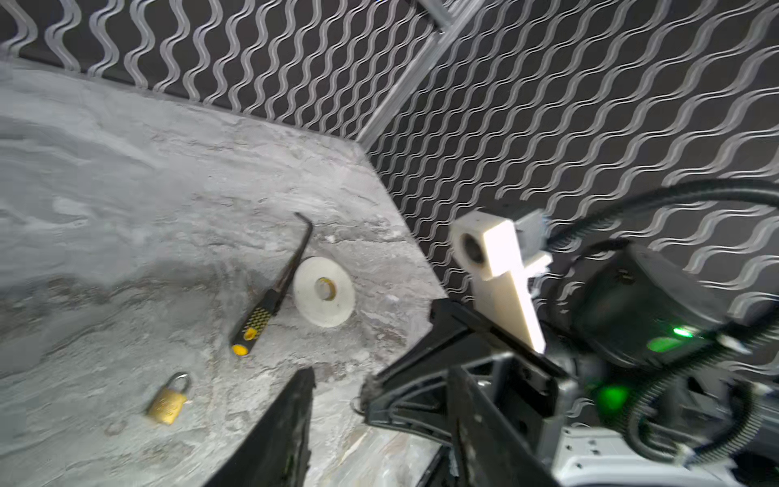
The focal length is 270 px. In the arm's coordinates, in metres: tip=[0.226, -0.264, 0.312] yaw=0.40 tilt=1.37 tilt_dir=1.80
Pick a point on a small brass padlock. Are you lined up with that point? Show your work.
Small brass padlock: pixel (163, 411)
Spot straight below the gripper: below the picture
Gap right in the picture ≈ -0.041 m
Gap up in the picture ≈ 0.053 m
Picture right, in the arm's axes = (cos(yaw), sin(yaw)) = (cos(0.40), sin(0.40)) = (0.921, 0.389)
Picture up, in the arm's axes = (-sin(yaw), cos(yaw)) = (-0.389, 0.921)
Move = gap right · picture right + gap up · picture up = -0.041 · (0.921, 0.389) + 0.053 · (-0.389, 0.921) = (-0.058, 0.033) m
New position = tip + move = (0.226, -0.264) + (-0.058, 0.033) = (0.168, -0.231) m
Distance to move = √((-0.058)² + 0.033²) = 0.067 m
Lined up (within 0.02 m)? 0.067 ≥ 0.02, so no
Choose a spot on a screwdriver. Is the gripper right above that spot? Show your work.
Screwdriver: pixel (269, 305)
Spot straight below the gripper: below the picture
Gap right in the picture ≈ 0.020 m
Gap up in the picture ≈ 0.181 m
Picture right, in the arm's axes = (cos(yaw), sin(yaw)) = (cos(0.40), sin(0.40)) = (0.921, 0.389)
Picture up, in the arm's axes = (-sin(yaw), cos(yaw)) = (-0.389, 0.921)
Move = gap right · picture right + gap up · picture up = 0.020 · (0.921, 0.389) + 0.181 · (-0.389, 0.921) = (-0.052, 0.174) m
New position = tip + move = (0.226, -0.264) + (-0.052, 0.174) = (0.174, -0.090) m
Distance to move = √((-0.052)² + 0.174²) = 0.182 m
Lined up (within 0.02 m)? 0.182 ≥ 0.02, so no
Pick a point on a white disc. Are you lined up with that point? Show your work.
White disc: pixel (323, 289)
Spot straight below the gripper: below the picture
Gap right in the picture ≈ 0.104 m
Gap up in the picture ≈ 0.254 m
Picture right, in the arm's axes = (cos(yaw), sin(yaw)) = (cos(0.40), sin(0.40)) = (0.921, 0.389)
Picture up, in the arm's axes = (-sin(yaw), cos(yaw)) = (-0.389, 0.921)
Move = gap right · picture right + gap up · picture up = 0.104 · (0.921, 0.389) + 0.254 · (-0.389, 0.921) = (-0.003, 0.274) m
New position = tip + move = (0.226, -0.264) + (-0.003, 0.274) = (0.223, 0.010) m
Distance to move = √((-0.003)² + 0.274²) = 0.274 m
Lined up (within 0.02 m)? 0.274 ≥ 0.02, so no
